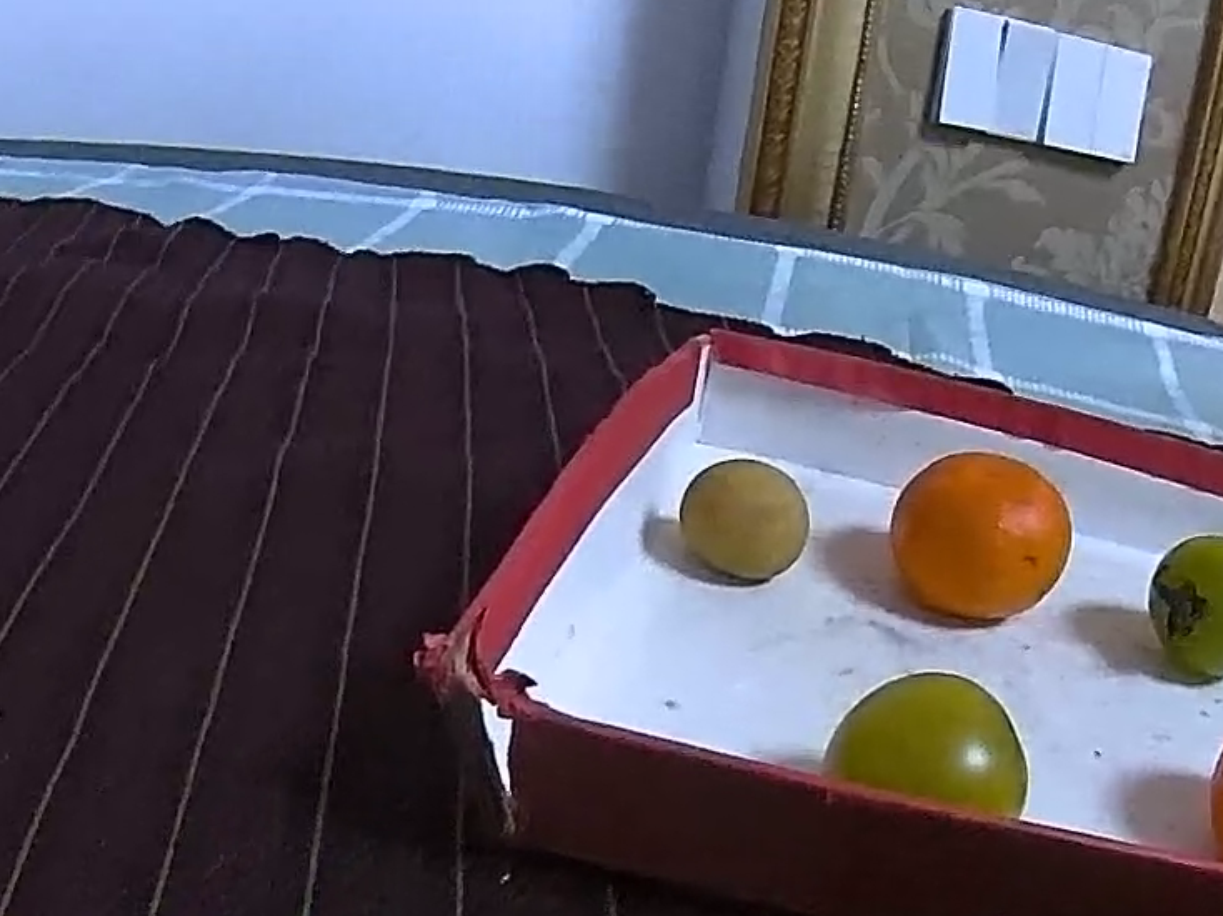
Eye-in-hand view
Query: Would you say the red tray or the small yellowish fruit is farther from the camera?
Result: Looks like the small yellowish fruit.
Query: Is the small yellowish fruit's width under 1.5 centimetres?
Result: no
